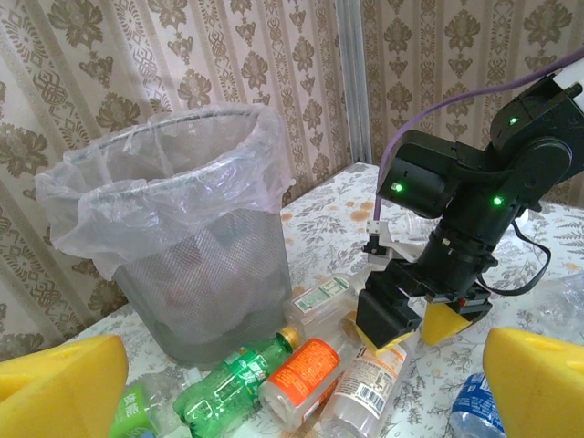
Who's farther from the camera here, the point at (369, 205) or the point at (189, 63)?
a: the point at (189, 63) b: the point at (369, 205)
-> b
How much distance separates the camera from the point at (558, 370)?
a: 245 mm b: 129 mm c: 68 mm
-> c
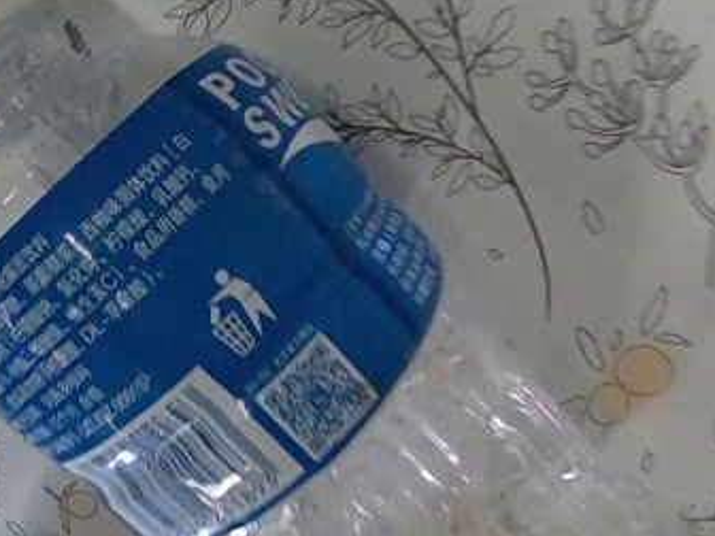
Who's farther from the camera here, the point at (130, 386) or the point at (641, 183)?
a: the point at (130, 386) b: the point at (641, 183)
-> b
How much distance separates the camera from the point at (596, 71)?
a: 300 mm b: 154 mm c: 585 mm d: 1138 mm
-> b
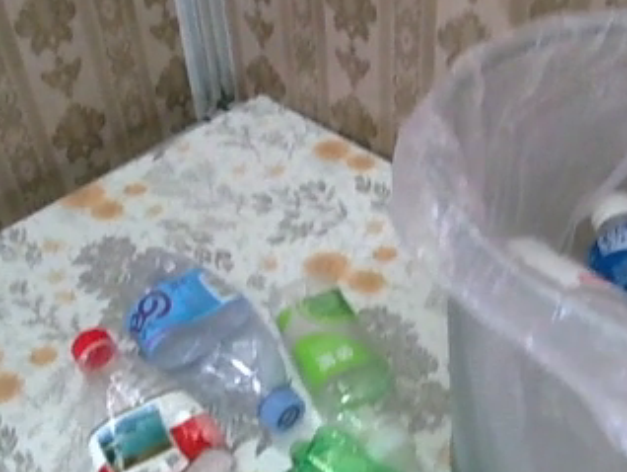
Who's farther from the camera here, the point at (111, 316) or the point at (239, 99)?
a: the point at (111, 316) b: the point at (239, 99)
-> b
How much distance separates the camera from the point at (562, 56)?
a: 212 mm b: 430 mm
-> b
